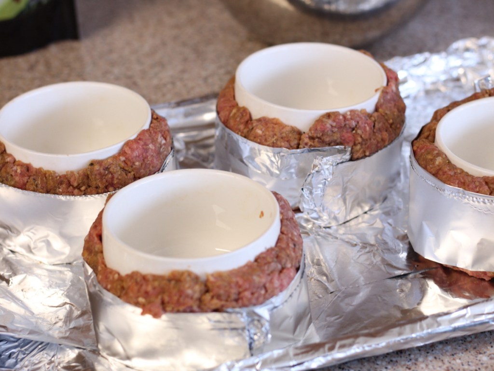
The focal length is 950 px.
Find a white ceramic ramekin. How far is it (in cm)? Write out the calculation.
Location: (188, 223)
Endpoints: (102, 232), (279, 213)
Size in the image = sqrt((279 - 102)**2 + (232 - 213)**2) = 178 px
Actual size ~ 9.5 cm
Distance = focal length * actual size / size in the image = 950 * 9.5 / 178 = 50.7 cm
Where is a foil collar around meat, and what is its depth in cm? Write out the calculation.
Location: (313, 174)
Endpoints: (216, 155), (388, 189)
Size in the image = sqrt((388 - 216)**2 + (189 - 155)**2) = 175 px
Actual size ~ 10.5 cm
Distance = focal length * actual size / size in the image = 950 * 10.5 / 175 = 57.0 cm
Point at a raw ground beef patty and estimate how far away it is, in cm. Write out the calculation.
Location: (214, 284)
Endpoints: (102, 286), (299, 266)
Size in the image = sqrt((299 - 102)**2 + (286 - 266)**2) = 198 px
Actual size ~ 9.5 cm
Distance = focal length * actual size / size in the image = 950 * 9.5 / 198 = 45.6 cm
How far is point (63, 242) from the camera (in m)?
0.545
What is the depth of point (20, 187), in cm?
53.0
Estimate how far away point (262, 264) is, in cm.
46.1
